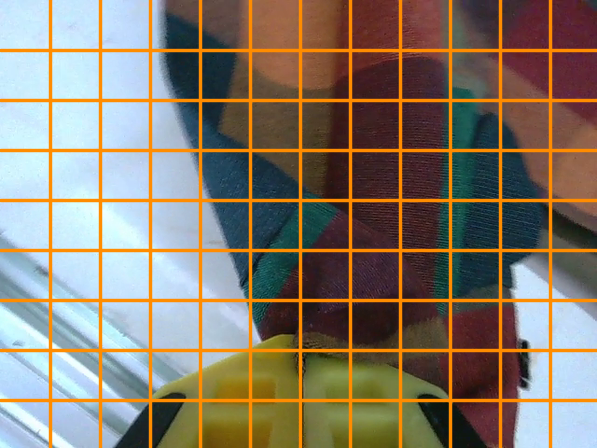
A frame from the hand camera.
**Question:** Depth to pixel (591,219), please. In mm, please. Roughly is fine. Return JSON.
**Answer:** {"value_mm": 165}

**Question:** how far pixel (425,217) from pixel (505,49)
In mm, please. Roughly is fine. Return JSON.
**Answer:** {"value_mm": 87}

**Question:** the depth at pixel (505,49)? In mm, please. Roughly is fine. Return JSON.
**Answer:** {"value_mm": 161}

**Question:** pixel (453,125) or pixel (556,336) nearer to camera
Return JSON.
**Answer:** {"value": "pixel (453,125)"}

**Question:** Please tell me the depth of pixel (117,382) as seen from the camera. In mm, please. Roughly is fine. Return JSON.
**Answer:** {"value_mm": 189}

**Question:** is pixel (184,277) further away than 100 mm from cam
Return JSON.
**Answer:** {"value": true}

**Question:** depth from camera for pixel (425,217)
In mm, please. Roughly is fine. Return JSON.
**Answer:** {"value_mm": 144}

